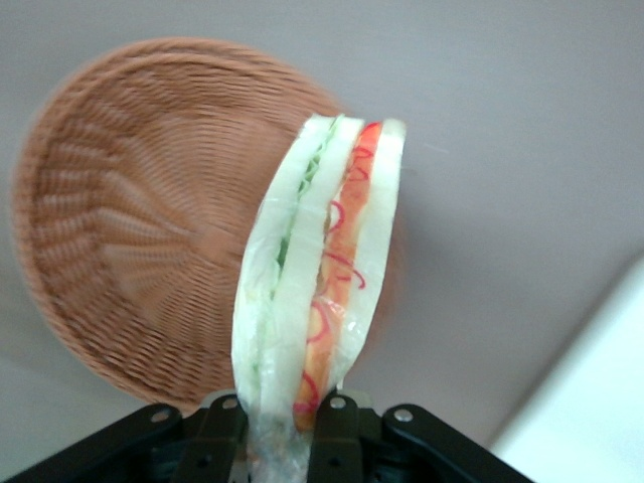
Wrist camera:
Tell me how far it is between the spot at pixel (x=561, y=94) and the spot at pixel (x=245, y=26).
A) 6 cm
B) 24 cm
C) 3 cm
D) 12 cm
B

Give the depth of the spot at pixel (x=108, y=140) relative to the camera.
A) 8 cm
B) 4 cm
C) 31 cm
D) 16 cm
C

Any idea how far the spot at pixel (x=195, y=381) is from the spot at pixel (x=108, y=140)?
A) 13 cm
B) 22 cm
B

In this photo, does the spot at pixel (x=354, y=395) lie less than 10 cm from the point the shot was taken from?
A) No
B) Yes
A

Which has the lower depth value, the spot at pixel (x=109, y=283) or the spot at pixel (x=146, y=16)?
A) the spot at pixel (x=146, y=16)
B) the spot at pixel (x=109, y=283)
A

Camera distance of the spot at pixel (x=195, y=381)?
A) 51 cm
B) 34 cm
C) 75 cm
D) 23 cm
B

